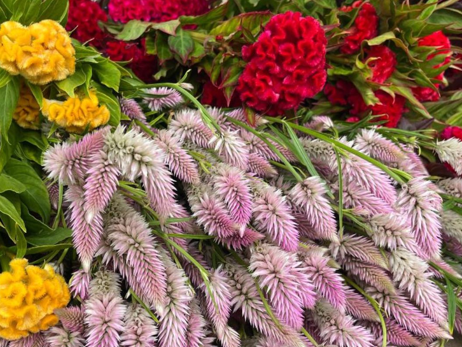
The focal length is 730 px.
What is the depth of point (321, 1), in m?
0.88
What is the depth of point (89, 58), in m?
0.67
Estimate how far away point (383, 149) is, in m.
0.74
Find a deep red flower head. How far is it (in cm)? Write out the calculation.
Location: (283, 64)
Endpoints: (257, 109), (311, 16)
Apparent size = √((311 - 257)² + (109 - 16)²) = 108 px
True size ≈ 11.1 cm
Distance = focal length × true size / apparent size = 730 × 11.1 / 108 = 75.0 cm
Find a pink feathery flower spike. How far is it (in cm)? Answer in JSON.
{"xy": [174, 316], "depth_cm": 62.3}
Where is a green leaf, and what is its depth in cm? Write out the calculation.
Location: (6, 104)
Endpoints: (1, 135), (11, 77)
Apparent size = √((11 - 1)² + (135 - 77)²) = 59 px
True size ≈ 5.1 cm
Distance = focal length × true size / apparent size = 730 × 5.1 / 59 = 63.1 cm
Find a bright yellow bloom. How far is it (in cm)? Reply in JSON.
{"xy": [33, 50], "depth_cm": 62.2}
